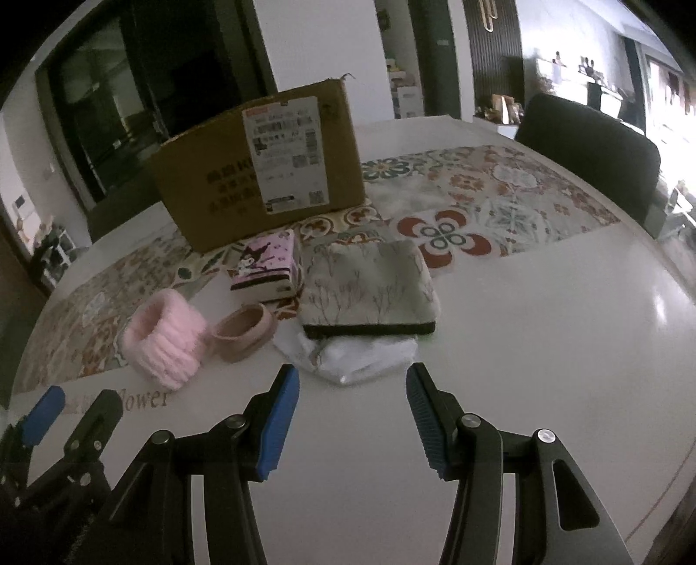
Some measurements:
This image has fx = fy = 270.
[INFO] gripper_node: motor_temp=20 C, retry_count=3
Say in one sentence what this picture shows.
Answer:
A robot's gripper fingers reach toward a table holding a cardboard box, a fluffy pink band and a few other small items.
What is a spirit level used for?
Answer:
A spirit level is used to check whether a surface is perfectly horizontal or vertical.
Not the pixel distance, the real one: how far is the floral pouch at (x=369, y=291) from the point at (x=544, y=294)? Round it.
Answer:
15 centimeters
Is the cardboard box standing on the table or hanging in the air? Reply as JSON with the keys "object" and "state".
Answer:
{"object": "cardboard box", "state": "standing on the table"}
Depth comparison between the floral pouch at (x=369, y=291) and the point at (x=361, y=356): which is farther?
Answer:
the floral pouch
Along the viewing direction, how far away is the point at (x=470, y=407)? Round it.
Answer:
14 centimeters
Tell me the distance from the viewpoint to the point at (x=544, y=294). Round it.
Answer:
18 centimeters
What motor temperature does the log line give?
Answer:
The log line gives a motor temperature of 20 C.
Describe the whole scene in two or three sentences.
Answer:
A pale table with a colourful patterned strip across it stands in a home interior, with a dark chair at its right side. On it are a cardboard box with a white label, a small pink item with a dark picture, a fluffy pink band and a pale item with a branch-like print. Black gripper parts with some blue surfaces fill the bottom of the view.
